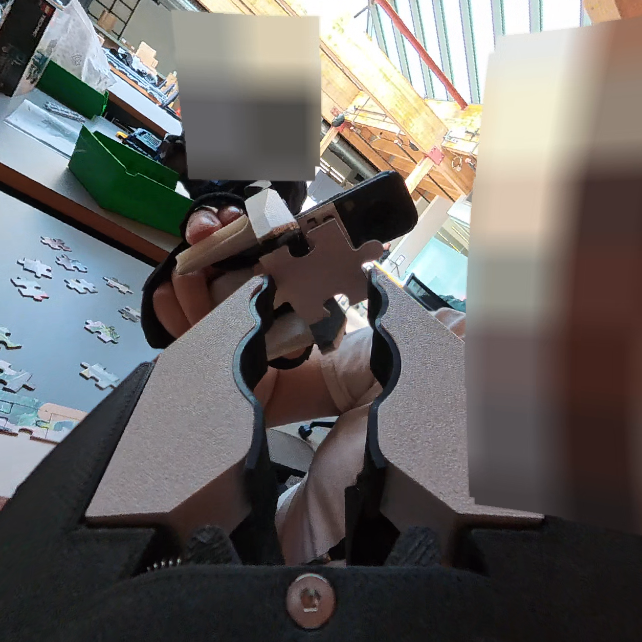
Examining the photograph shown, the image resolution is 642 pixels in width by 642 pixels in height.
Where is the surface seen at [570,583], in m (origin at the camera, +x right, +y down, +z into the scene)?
(0.033, 0.035, 0.055)

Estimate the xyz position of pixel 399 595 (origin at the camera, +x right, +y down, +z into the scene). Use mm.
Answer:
(10, 34, 51)

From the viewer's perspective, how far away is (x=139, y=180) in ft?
2.837

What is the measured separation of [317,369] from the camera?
0.515m

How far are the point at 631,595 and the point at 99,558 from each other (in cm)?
7.2

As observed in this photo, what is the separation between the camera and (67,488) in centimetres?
6.8

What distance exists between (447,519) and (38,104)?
1.597 meters

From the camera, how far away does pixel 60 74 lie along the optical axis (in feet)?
4.604

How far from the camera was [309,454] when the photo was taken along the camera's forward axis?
0.814m

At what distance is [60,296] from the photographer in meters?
0.548

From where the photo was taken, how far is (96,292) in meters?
0.611

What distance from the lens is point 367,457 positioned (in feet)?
0.274

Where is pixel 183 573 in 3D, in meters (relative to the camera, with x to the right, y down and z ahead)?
(-0.018, 0.032, 0.054)

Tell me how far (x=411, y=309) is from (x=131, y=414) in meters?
0.072

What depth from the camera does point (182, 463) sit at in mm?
72
